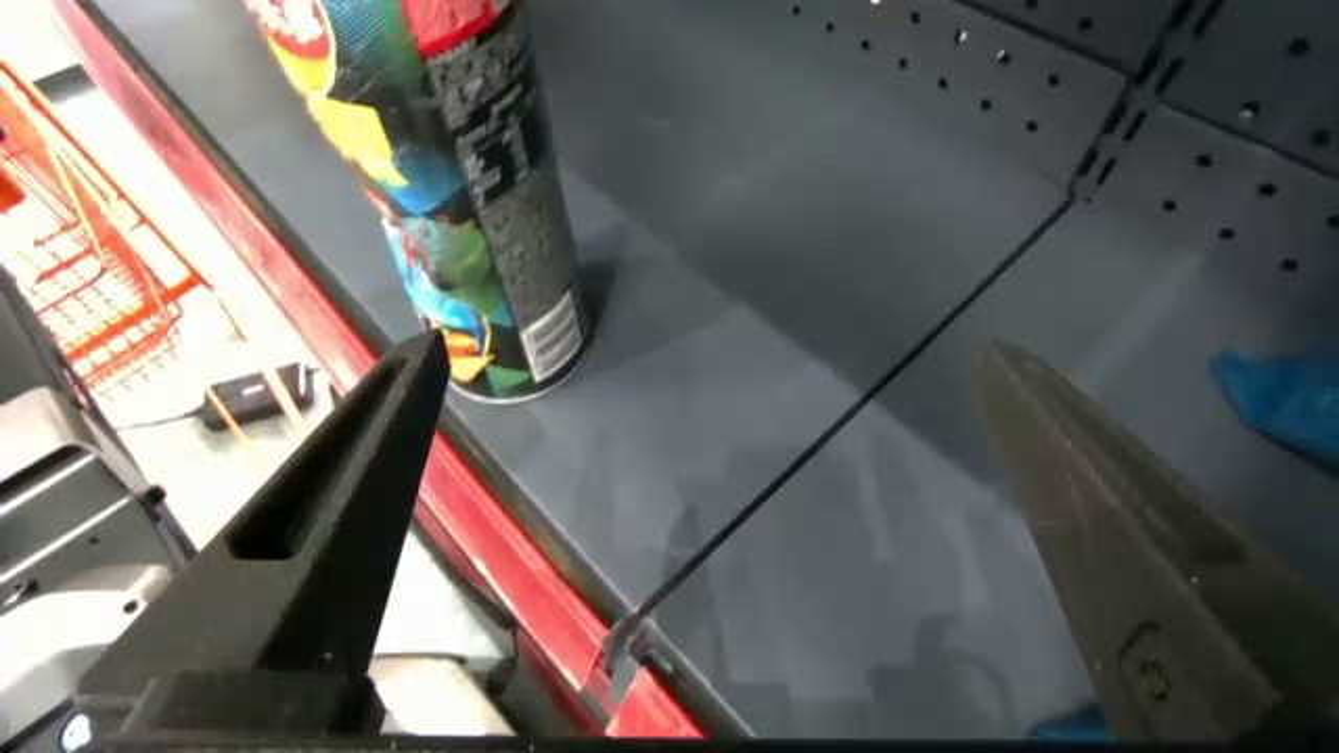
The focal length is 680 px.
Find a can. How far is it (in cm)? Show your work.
Position in the image: (457, 178)
Endpoints: (375, 207), (543, 117)
Size in pixels = sqrt((543 - 375)^2 + (207 - 117)^2) = 191 px
True size: about 5.3 cm
Distance from the camera = focal length * true size / size in pixels = 680 * 5.3 / 191 = 18.9 cm
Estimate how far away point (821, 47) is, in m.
0.37
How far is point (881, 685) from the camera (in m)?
0.21
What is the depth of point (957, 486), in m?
0.25
